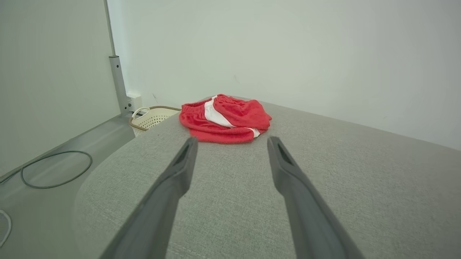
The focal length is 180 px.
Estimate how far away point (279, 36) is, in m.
0.602
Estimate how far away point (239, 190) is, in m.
0.244
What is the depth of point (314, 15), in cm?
54.3
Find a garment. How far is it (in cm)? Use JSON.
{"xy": [226, 119], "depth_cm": 33.0}
